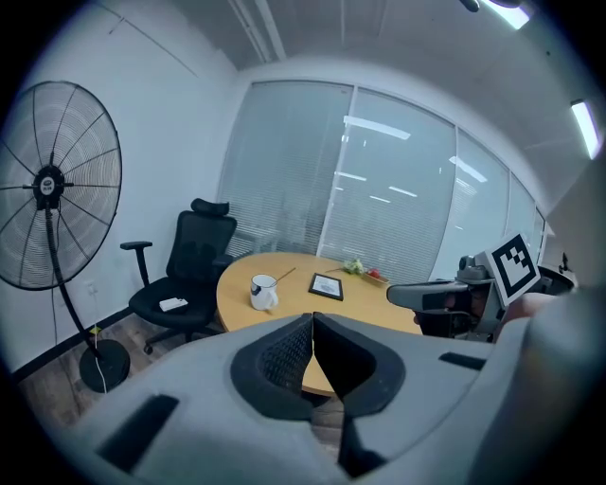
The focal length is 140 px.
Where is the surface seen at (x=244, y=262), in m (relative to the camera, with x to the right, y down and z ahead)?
(-0.319, 0.105, 0.704)

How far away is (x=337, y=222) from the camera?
1.097 metres

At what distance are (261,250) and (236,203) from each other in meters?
0.492

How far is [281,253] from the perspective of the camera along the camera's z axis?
99.8 cm

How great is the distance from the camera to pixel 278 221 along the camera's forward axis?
117.3 cm

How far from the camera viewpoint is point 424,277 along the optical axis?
105.9cm

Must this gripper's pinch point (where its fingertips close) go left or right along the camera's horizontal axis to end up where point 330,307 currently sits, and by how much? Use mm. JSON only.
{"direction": "right", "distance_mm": 84}

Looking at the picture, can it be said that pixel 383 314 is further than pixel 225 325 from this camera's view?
Yes

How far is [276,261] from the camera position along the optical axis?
0.818 meters

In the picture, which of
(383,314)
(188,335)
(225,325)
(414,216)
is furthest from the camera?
(414,216)

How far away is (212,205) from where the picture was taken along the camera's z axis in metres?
1.088

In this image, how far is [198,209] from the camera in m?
1.011

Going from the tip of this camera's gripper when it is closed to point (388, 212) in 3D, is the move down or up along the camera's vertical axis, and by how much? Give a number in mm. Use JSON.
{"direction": "up", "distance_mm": 292}

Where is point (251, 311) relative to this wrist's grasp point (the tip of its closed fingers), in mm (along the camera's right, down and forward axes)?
(-174, 153, 282)

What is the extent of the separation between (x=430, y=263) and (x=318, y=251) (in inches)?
40.10

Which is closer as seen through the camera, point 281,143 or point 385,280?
point 385,280

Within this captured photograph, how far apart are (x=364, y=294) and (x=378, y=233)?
59.2cm

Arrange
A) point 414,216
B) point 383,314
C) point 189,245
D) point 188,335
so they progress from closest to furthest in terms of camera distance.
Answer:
point 383,314 → point 188,335 → point 189,245 → point 414,216

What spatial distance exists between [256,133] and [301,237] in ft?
3.407

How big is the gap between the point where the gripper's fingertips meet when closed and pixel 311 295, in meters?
0.478

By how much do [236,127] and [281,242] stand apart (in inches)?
47.43

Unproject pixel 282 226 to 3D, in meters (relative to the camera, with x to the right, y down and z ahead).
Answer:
(-0.198, -0.133, 1.176)

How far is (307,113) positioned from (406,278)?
1.675 metres

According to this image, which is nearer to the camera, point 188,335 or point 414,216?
point 188,335

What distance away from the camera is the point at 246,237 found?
123.8 cm

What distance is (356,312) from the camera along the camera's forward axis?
505 mm

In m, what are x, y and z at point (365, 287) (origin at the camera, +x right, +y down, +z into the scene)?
(0.324, 0.248, 0.740)
